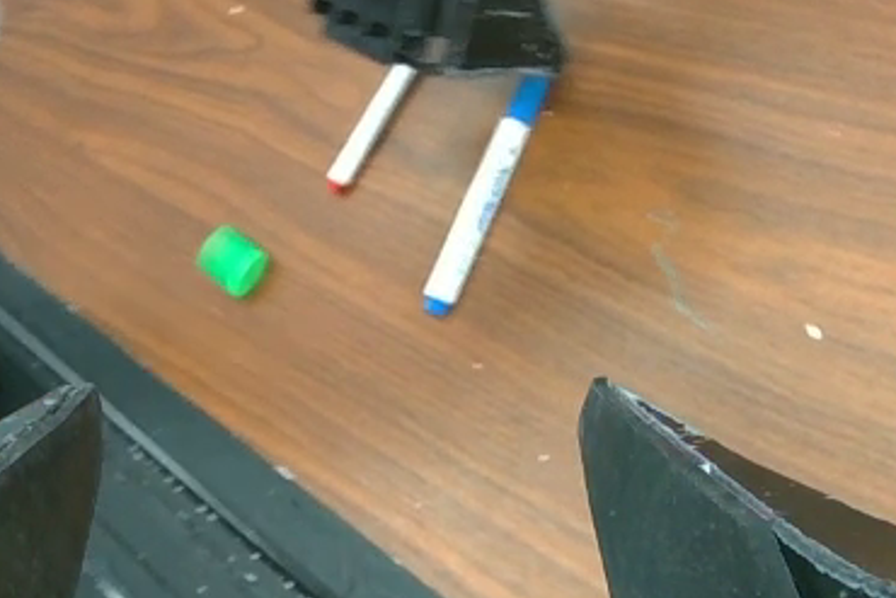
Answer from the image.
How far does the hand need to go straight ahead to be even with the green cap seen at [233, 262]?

About 23.2 centimetres along the axis.

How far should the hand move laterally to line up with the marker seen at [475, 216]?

Close to 5.8 centimetres to the right.

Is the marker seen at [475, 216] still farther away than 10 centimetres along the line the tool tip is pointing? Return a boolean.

true

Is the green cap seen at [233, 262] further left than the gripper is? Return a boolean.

true

